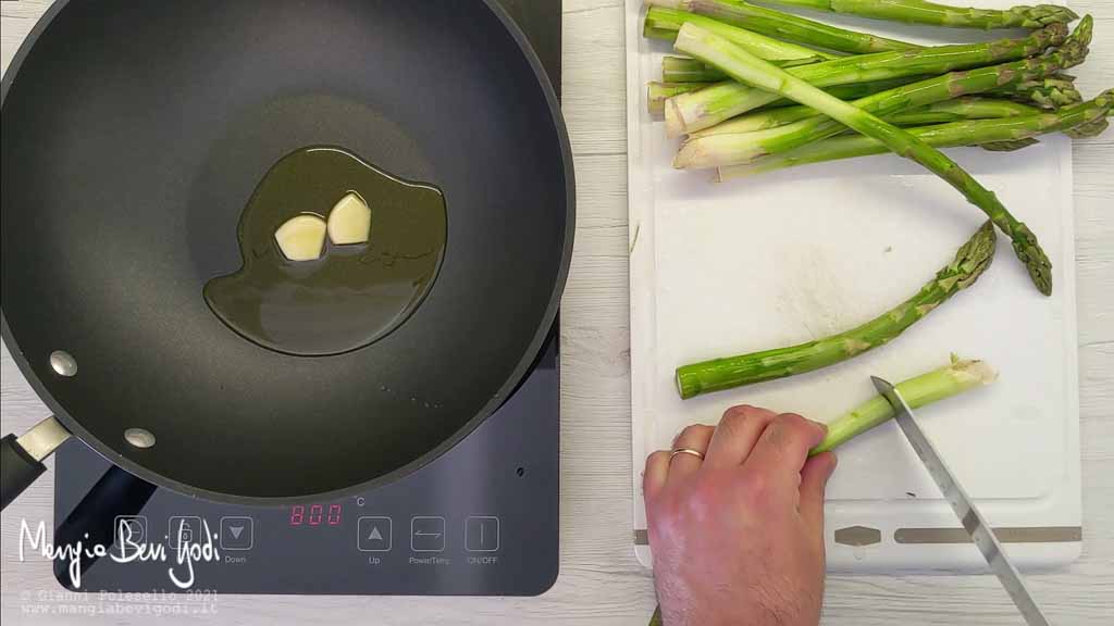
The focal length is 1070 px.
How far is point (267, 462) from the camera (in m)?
0.571
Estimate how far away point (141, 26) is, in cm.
59.3
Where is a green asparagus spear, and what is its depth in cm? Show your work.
Position in the image: (873, 105)
Opposite edges: (676, 160), (1086, 49)
Size in pixels = sqrt((1086 - 676)^2 + (160 - 49)^2) = 425 px
Actual size: about 23.0 cm
Depth = focal length * actual size / size in pixels = 1070 * 23.0 / 425 = 57.9 cm
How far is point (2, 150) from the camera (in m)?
0.555
